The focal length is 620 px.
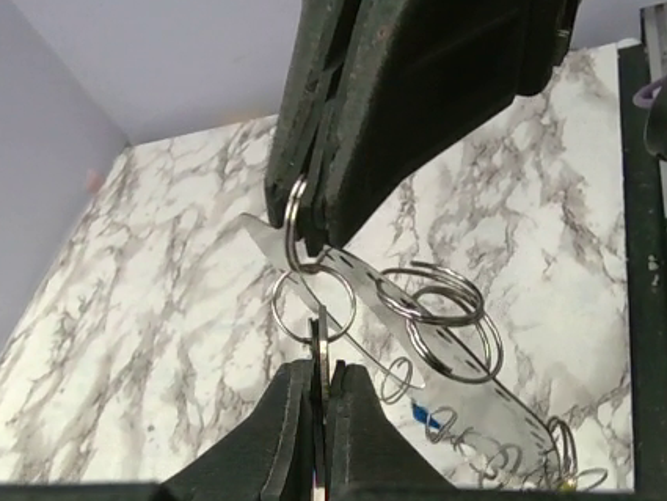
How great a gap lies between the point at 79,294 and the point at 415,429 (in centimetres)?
49.3

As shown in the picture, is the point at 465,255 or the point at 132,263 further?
the point at 132,263

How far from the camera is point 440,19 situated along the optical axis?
137 mm

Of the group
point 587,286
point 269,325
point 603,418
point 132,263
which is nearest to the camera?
point 603,418

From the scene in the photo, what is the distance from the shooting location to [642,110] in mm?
583

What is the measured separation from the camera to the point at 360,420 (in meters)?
0.10

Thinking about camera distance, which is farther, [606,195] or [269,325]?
[269,325]

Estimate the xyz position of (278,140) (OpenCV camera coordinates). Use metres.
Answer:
(-0.011, -0.022, 0.128)

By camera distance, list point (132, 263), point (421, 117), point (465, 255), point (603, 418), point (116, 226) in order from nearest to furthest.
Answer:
point (421, 117), point (603, 418), point (465, 255), point (132, 263), point (116, 226)

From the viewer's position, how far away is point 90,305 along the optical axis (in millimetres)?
743

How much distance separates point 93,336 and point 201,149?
30.5 cm

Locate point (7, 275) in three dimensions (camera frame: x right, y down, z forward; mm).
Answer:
(-415, 33, 792)

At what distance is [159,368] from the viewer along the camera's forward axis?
0.62 meters

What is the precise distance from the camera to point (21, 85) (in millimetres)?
841

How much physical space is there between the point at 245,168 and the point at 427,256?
0.32 meters

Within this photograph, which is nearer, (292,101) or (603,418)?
(292,101)

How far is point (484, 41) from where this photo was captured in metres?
0.15

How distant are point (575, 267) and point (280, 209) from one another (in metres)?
0.42

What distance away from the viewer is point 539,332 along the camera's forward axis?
47.2 centimetres

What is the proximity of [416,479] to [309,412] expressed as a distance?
0.04 metres

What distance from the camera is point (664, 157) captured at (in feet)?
1.34

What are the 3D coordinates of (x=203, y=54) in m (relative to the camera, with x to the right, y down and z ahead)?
(-0.172, -0.259, 0.844)

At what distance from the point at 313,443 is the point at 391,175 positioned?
0.202 ft
